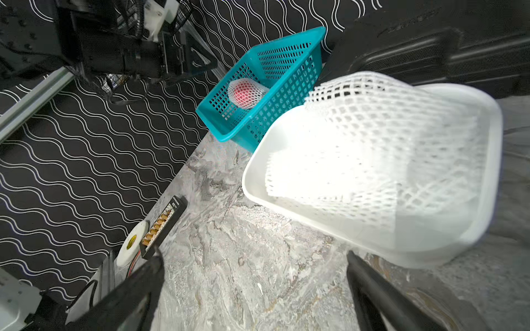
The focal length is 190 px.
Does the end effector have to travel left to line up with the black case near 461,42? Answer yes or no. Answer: No
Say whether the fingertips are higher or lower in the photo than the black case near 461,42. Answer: Lower
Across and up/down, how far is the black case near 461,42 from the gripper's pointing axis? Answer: Right 20.3 centimeters; up 10.5 centimeters
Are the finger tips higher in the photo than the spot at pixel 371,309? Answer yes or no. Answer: Yes
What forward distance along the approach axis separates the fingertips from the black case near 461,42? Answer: 15.5 centimeters
